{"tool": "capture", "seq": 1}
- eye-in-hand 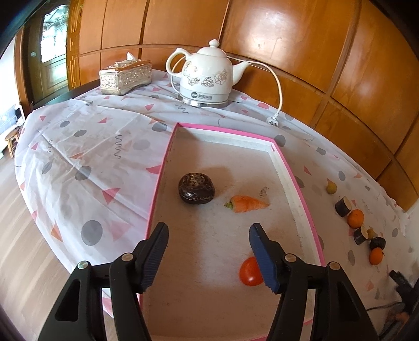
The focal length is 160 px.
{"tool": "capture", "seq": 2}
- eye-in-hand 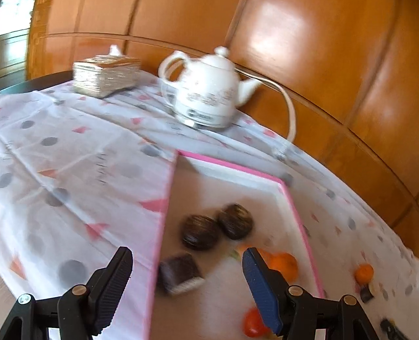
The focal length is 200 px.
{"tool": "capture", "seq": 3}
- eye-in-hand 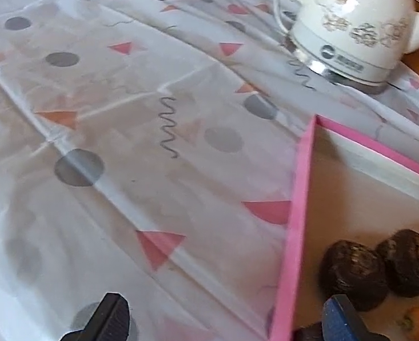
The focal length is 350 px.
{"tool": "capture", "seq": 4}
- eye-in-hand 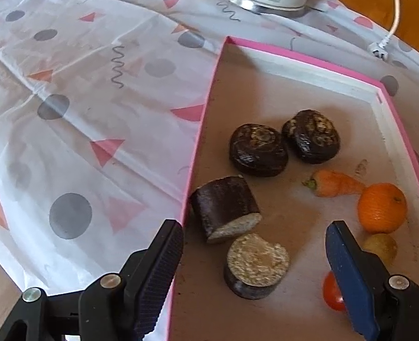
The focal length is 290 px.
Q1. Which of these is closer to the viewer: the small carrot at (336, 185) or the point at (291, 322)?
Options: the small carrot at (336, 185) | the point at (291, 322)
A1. the point at (291, 322)

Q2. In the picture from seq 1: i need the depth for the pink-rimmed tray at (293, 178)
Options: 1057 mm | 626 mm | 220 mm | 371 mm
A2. 220 mm

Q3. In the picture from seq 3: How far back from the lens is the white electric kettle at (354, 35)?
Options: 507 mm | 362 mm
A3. 362 mm

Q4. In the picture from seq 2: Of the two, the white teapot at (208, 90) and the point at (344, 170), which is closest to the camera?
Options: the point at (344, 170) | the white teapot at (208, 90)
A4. the white teapot at (208, 90)

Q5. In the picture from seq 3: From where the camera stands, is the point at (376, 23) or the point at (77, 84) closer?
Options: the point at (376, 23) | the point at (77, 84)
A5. the point at (77, 84)

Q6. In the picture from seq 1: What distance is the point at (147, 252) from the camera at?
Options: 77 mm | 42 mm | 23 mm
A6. 77 mm

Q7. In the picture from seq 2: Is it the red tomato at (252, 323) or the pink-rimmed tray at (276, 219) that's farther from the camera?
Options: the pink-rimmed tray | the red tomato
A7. the pink-rimmed tray

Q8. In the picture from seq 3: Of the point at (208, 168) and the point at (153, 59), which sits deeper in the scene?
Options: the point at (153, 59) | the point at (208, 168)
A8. the point at (153, 59)

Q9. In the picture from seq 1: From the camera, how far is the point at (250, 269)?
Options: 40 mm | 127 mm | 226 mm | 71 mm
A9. 127 mm

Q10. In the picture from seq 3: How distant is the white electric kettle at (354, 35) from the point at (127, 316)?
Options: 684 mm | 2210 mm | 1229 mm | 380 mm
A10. 380 mm

